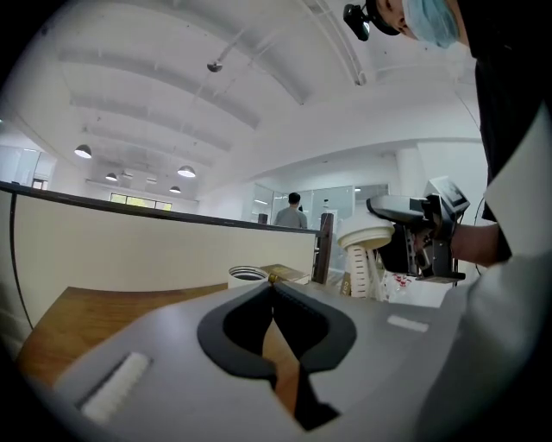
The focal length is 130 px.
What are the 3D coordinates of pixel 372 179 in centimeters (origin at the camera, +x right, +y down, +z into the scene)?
(251.7, -100.0, 280.3)

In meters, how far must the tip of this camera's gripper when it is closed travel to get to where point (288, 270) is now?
0.599

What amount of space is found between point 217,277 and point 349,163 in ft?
12.874

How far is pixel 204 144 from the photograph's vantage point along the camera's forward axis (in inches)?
135.52

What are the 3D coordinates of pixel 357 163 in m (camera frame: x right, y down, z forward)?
(2.243, -1.488, 2.993)

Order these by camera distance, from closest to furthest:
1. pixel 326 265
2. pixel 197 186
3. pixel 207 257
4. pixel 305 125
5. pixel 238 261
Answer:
pixel 207 257, pixel 238 261, pixel 326 265, pixel 305 125, pixel 197 186

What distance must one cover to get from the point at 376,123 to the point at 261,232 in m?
2.053

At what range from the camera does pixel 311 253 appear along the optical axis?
1.157 m

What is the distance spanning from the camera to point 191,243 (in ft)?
1.431

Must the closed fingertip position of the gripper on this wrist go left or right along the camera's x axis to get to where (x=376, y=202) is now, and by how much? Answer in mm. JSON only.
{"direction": "right", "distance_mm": 128}

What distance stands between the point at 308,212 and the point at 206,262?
3821mm

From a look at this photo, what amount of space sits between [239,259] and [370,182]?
3.634m

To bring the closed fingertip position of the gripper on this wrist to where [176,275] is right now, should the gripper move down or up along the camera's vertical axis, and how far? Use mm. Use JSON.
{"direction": "down", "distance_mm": 154}

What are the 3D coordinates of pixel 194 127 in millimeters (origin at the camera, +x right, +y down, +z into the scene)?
(-2167, -2504, 2791)

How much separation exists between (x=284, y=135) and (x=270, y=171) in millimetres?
785

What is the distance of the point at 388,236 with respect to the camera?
0.135 metres

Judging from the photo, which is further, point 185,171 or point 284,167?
point 185,171

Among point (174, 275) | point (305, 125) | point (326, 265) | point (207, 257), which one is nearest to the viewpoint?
point (174, 275)

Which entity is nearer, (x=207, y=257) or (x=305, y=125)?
(x=207, y=257)

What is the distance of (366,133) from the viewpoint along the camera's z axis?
1.342m

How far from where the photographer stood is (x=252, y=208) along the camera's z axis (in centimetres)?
371.3

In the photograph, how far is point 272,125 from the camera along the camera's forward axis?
2638 mm

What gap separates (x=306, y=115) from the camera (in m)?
2.038

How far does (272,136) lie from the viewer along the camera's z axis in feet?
8.569

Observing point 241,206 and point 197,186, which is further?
point 197,186

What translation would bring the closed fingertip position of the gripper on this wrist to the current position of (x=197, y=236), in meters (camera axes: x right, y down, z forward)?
(-0.300, 0.013, 0.347)

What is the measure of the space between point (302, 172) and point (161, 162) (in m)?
5.164
